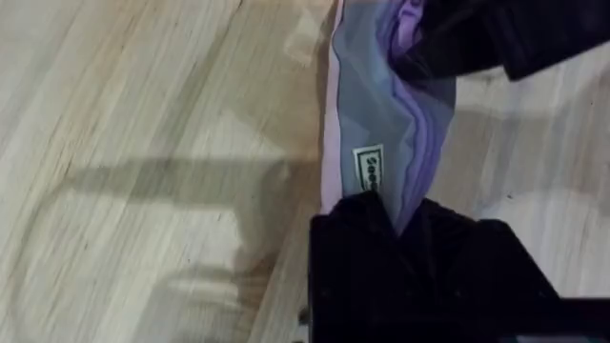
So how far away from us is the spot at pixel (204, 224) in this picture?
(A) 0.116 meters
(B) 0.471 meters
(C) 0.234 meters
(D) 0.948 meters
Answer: C
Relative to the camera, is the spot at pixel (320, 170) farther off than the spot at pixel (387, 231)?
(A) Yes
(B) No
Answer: A
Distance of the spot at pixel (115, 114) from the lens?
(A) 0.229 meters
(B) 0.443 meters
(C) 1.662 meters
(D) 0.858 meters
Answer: A
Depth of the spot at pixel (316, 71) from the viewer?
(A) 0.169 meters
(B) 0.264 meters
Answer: B
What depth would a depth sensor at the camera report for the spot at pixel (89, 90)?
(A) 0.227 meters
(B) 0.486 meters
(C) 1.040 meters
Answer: A
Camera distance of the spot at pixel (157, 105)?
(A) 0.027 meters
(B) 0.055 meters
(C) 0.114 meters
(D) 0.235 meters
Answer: D
